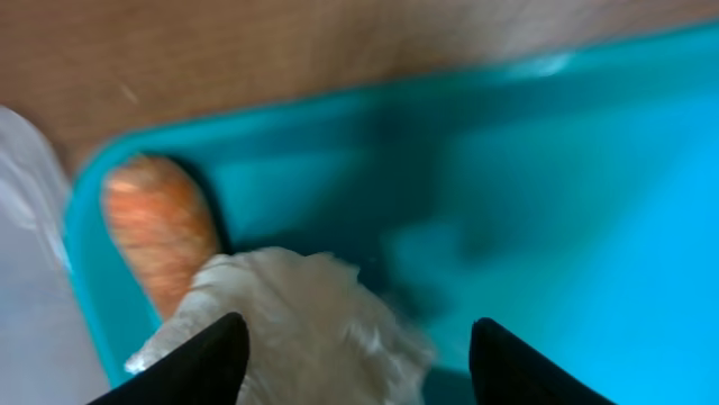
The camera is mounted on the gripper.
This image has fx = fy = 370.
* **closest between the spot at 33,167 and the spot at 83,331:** spot at 33,167
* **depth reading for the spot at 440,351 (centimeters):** 12.2
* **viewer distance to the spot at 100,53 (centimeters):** 12.2
